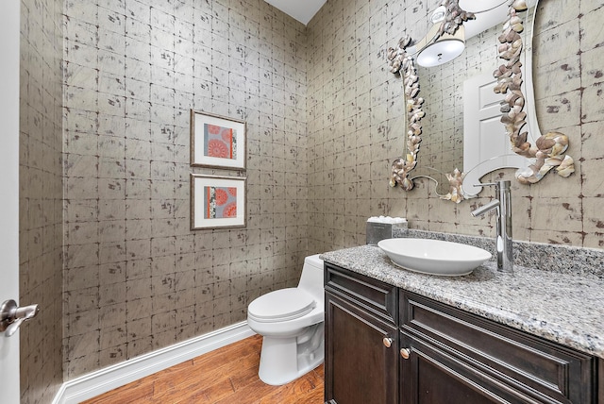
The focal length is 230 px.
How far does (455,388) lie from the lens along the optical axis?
2.39ft

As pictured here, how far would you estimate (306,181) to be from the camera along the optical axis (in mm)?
2428

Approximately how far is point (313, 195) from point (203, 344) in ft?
5.09

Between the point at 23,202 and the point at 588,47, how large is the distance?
232 centimetres

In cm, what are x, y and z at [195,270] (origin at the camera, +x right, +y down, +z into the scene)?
(-81, 52, 179)

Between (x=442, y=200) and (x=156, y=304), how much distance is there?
1995 millimetres

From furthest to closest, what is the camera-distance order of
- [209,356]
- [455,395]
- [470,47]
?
[209,356]
[470,47]
[455,395]

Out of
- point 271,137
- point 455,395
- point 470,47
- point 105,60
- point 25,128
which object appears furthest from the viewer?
point 271,137

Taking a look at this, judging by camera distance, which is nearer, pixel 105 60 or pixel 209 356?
pixel 105 60

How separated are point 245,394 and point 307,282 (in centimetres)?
78

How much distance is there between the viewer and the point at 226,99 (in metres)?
1.93

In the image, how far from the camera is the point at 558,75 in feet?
3.15

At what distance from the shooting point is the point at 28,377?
991mm

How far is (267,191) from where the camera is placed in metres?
2.16

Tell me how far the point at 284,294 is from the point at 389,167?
1191 mm

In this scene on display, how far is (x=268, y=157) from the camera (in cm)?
216

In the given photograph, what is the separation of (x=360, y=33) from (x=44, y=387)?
2.90 m

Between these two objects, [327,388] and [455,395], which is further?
[327,388]

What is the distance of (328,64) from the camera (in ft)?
7.02

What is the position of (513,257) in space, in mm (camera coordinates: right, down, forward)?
(952, 248, 1053)

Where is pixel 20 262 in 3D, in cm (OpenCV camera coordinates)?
(-113, 24, 94)

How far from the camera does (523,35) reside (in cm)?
104
